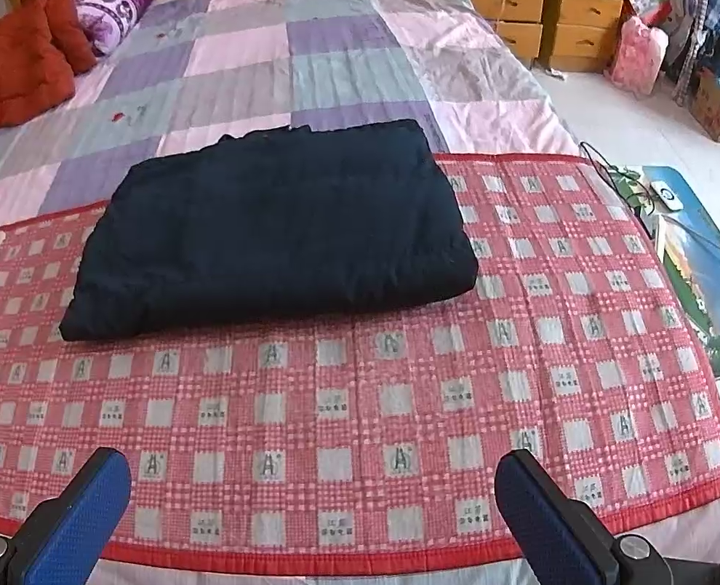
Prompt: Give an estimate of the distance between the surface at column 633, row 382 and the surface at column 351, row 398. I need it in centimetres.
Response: Around 41.8 cm.

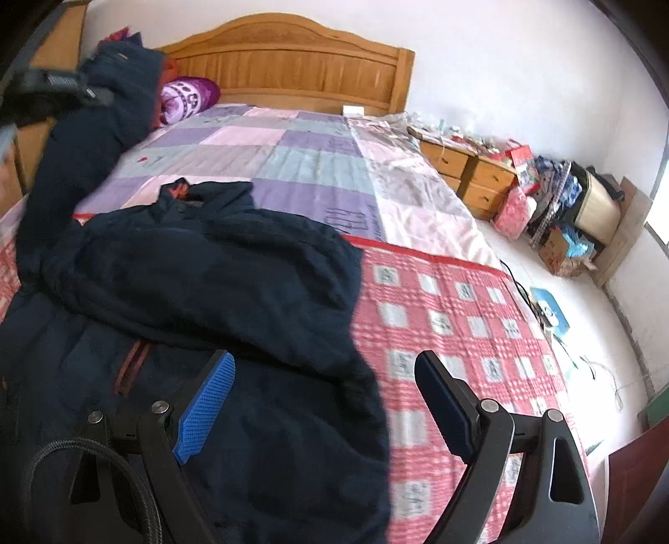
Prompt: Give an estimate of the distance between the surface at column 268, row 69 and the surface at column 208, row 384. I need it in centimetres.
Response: Around 188.4 cm.

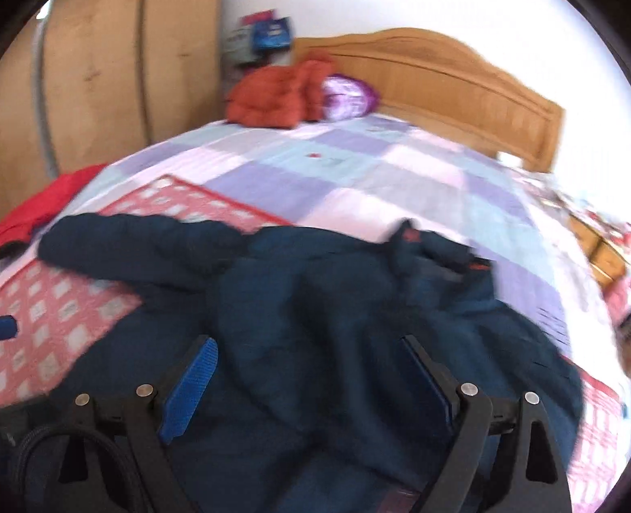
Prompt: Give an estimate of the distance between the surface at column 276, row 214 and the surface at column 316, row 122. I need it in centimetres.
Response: Around 94.5 cm.

